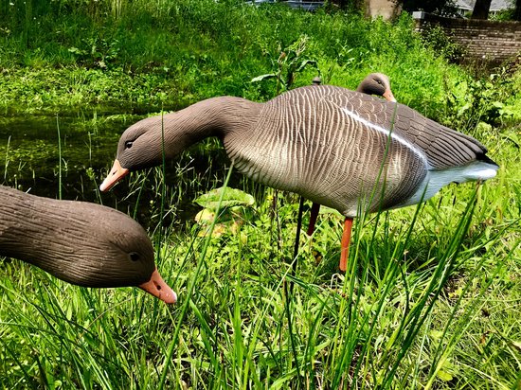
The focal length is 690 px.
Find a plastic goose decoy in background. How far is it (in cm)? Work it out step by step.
Position in the image: (316, 148)
Endpoints: (123, 133), (495, 165)
Span in pixels = √((495 - 123)² + (165 - 133)²) = 373 px
Physical span ≈ 68.0 cm
Distance from the camera = focal length × physical span / span in pixels = 690 × 68.0 / 373 = 125.8 cm
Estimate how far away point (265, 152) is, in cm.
124.6
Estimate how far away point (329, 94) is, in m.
1.305
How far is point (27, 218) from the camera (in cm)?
92.7
